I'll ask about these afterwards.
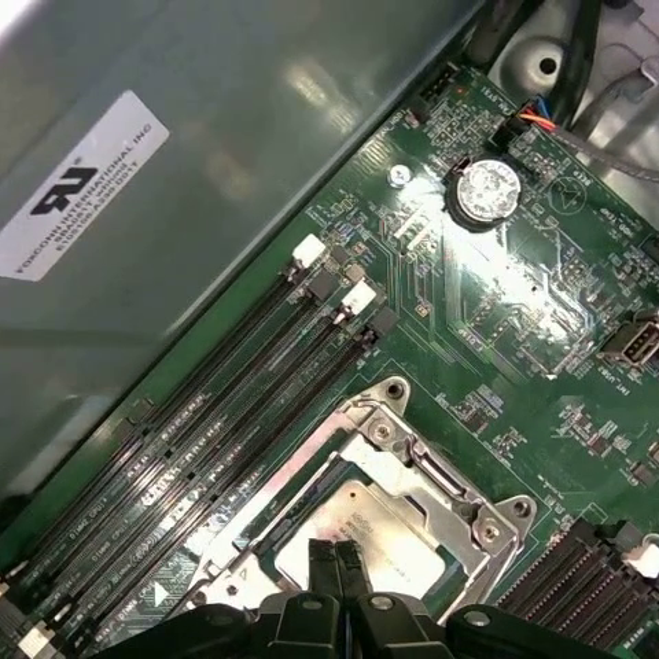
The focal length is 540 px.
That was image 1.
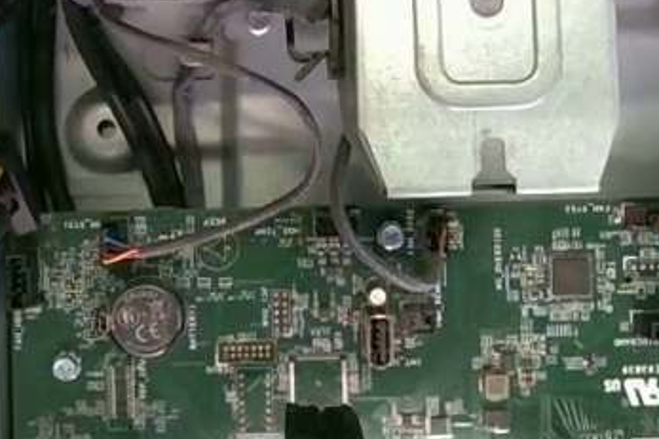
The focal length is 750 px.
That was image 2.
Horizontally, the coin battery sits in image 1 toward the right.
